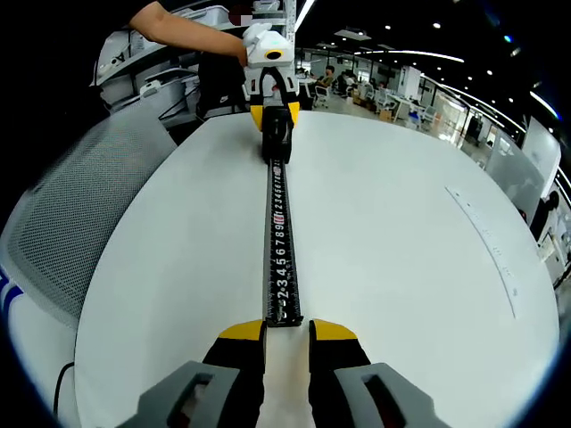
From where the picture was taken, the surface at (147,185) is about 10 in away.
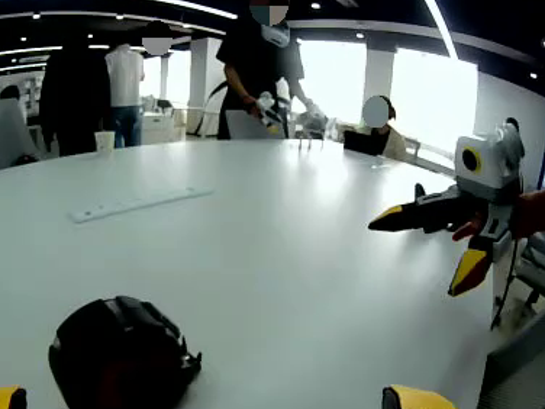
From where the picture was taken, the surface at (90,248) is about 14 in away.
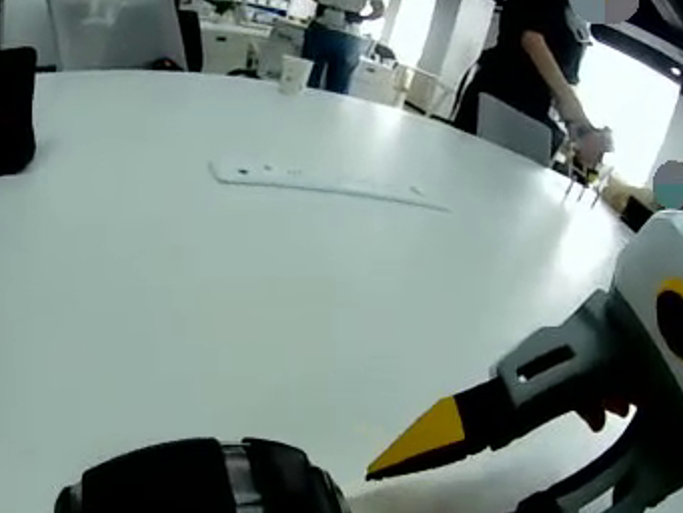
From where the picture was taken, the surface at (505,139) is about 53 in away.
